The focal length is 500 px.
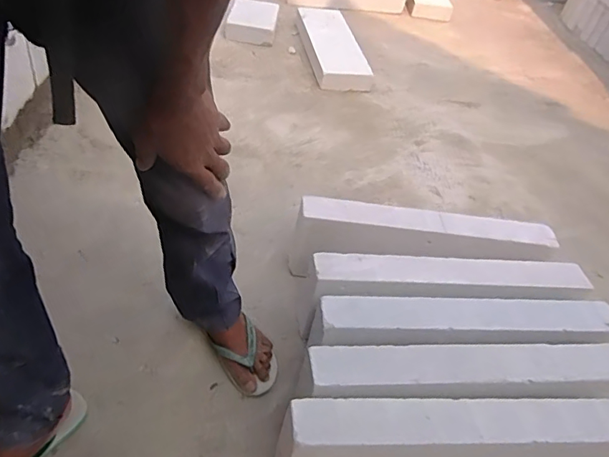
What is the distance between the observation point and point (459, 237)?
110.6cm

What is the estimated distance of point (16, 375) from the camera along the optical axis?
68.9 cm

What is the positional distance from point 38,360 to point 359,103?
4.502 ft

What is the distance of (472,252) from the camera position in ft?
3.587

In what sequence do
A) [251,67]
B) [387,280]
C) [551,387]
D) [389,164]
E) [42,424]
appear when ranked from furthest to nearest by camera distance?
[251,67] > [389,164] > [387,280] > [551,387] > [42,424]

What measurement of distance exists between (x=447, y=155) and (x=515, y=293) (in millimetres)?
743

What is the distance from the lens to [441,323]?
93.2 centimetres

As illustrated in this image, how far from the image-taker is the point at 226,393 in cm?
95.6

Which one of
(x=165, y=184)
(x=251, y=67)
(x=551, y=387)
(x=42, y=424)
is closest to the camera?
(x=165, y=184)

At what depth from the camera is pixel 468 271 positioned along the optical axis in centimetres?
105.8

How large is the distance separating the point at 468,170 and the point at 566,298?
0.692 m

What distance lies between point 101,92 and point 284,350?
64.8cm

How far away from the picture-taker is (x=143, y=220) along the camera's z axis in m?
1.190

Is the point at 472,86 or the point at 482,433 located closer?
the point at 482,433

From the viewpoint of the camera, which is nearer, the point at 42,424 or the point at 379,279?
the point at 42,424

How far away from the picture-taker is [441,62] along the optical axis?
2.071m

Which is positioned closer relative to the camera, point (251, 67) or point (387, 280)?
point (387, 280)

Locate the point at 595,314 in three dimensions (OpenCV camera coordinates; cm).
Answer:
(55.5, 16.3, 99.1)

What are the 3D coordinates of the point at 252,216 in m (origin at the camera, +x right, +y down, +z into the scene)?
(-0.140, -0.034, 1.301)

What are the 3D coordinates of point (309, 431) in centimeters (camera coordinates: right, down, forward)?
(0.6, 29.8, 74.0)

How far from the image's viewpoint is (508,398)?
32.91 inches

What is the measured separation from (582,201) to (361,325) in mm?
1055

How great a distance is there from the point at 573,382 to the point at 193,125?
0.755 meters
